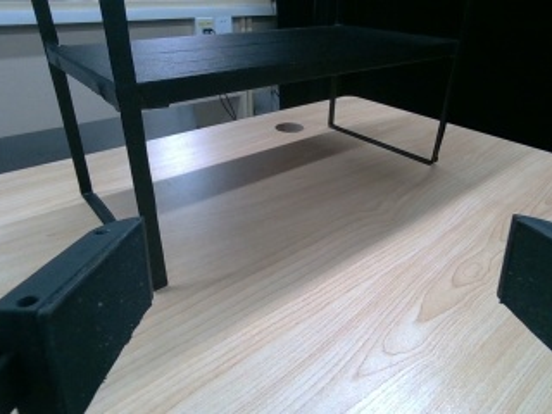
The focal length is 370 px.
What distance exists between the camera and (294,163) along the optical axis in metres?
0.615

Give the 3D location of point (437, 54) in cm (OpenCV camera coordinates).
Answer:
(21.6, -20.4, 49.4)

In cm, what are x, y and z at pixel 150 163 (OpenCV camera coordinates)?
(-20.1, -7.1, 60.5)

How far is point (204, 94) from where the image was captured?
300 millimetres

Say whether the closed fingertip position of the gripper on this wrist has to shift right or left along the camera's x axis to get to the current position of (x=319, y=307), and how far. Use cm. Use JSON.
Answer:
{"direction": "right", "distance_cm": 2.8}

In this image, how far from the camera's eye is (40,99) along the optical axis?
1.437m

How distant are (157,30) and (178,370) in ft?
5.374

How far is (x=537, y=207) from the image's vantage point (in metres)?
0.507

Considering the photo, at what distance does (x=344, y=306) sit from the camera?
13.44 inches

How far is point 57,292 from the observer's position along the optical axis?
6.1 cm

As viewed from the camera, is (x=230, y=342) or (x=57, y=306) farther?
(x=230, y=342)

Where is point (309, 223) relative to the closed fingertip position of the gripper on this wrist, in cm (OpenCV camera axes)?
(2.9, 1.4, 34.9)

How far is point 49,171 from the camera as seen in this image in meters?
0.565

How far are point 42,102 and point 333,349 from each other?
1579mm

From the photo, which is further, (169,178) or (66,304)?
(169,178)

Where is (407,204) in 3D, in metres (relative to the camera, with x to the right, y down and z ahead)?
(0.180, -0.003, 0.508)

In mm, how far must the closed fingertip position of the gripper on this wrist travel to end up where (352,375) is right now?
210

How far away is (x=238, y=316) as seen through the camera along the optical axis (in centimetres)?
32.8

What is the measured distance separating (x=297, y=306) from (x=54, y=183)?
1.332 ft

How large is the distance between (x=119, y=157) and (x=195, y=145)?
0.130 m

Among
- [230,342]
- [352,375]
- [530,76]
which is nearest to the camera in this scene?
[352,375]

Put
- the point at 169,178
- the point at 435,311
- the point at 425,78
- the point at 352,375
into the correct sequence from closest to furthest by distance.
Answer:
the point at 352,375 < the point at 435,311 < the point at 169,178 < the point at 425,78

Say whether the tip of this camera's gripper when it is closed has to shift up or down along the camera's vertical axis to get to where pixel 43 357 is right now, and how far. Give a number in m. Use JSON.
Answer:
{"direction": "down", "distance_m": 0.017}

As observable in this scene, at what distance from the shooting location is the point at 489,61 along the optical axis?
111.2 cm

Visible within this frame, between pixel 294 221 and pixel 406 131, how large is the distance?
1.396 ft

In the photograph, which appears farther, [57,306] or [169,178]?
[169,178]

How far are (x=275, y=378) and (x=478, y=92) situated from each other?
119.4 cm
